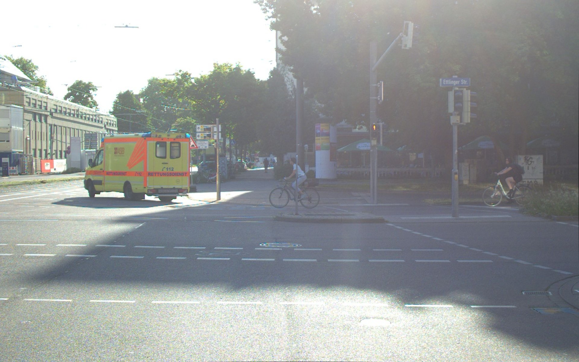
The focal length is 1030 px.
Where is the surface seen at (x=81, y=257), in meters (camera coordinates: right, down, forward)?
(-3.24, 1.25, 16.21)

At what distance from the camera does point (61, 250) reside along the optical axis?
17342mm

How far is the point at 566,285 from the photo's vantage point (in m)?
13.6

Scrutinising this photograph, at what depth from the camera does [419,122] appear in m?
47.0

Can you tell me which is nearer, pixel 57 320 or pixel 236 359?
pixel 236 359

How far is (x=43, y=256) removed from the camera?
53.3ft

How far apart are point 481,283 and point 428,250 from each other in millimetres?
4545

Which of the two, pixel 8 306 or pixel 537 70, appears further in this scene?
pixel 537 70

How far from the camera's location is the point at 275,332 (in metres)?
9.60

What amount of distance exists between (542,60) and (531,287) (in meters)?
31.2

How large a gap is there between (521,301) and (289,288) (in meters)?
2.84

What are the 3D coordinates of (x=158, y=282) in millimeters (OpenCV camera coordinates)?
(-1671, 1357, 13387)

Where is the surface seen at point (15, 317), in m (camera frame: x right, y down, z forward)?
(-2.67, 1.37, 10.16)

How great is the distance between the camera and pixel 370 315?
1078 cm

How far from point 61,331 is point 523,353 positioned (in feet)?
13.7

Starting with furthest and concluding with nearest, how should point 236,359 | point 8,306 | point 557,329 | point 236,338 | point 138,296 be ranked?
1. point 138,296
2. point 8,306
3. point 557,329
4. point 236,338
5. point 236,359

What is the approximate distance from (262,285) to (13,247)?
21.1ft

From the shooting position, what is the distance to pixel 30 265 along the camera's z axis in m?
15.0

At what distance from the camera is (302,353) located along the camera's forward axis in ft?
28.5

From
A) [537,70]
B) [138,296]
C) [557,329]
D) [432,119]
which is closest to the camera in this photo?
[557,329]

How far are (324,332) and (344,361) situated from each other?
1321mm

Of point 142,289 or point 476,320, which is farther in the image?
point 142,289

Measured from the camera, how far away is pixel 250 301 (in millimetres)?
11717
